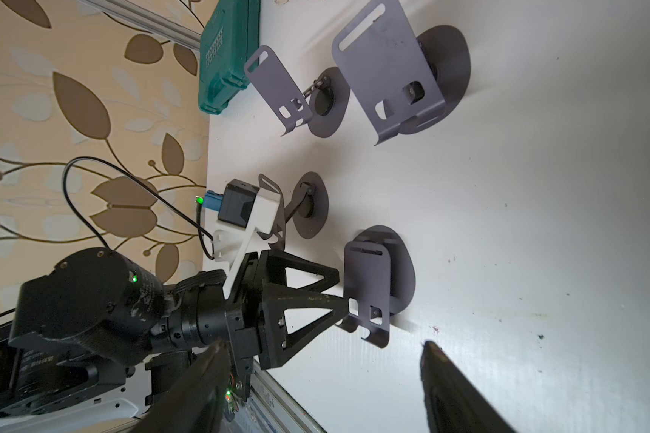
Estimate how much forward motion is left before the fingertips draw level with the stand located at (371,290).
~5 inches.
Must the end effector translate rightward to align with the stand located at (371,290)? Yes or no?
Yes.
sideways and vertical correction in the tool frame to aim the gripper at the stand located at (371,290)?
Right 2 inches / down 3 inches.
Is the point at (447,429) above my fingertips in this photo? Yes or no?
No.
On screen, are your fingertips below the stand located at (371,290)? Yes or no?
Yes.
